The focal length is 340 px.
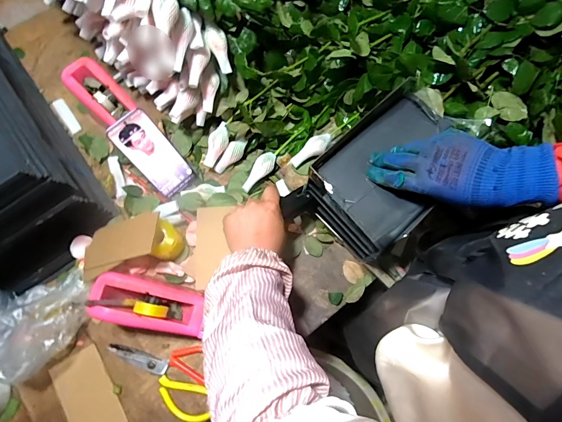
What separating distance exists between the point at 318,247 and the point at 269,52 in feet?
1.210

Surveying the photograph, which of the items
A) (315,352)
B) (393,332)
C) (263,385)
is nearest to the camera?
(263,385)

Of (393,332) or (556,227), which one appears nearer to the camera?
(556,227)

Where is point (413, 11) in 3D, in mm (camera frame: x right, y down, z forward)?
(251, -375, 631)

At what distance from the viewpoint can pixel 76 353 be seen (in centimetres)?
55.8

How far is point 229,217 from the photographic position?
483mm

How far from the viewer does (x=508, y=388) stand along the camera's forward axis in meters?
0.199

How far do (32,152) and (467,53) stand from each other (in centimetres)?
68.0

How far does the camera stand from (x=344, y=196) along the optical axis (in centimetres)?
46.4

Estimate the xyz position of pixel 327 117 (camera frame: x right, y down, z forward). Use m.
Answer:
(0.088, -0.176, 0.633)

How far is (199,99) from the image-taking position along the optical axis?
60.0cm

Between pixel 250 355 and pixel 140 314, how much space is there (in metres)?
0.252

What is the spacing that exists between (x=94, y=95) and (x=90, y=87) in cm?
2.0

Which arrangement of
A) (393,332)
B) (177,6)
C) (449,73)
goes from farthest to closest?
1. (449,73)
2. (177,6)
3. (393,332)

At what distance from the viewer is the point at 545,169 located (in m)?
0.355

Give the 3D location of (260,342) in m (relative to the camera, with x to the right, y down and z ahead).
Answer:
(-0.019, 0.121, 0.310)

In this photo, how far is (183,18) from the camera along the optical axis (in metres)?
0.483

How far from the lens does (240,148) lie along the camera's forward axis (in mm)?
625

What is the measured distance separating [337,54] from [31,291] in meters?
0.668

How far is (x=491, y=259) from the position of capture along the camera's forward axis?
0.283m

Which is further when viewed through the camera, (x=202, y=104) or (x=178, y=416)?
(x=202, y=104)

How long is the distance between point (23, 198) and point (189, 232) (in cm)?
24.5

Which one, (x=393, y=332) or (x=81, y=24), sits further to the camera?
(x=81, y=24)
